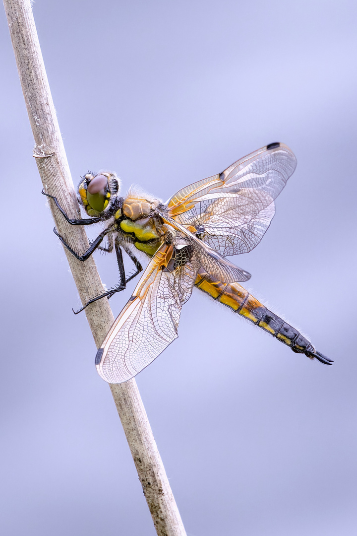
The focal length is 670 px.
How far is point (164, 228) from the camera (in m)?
0.098
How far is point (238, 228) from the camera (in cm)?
10.4
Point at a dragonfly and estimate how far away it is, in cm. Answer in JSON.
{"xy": [184, 254], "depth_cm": 9.7}
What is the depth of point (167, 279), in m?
0.095
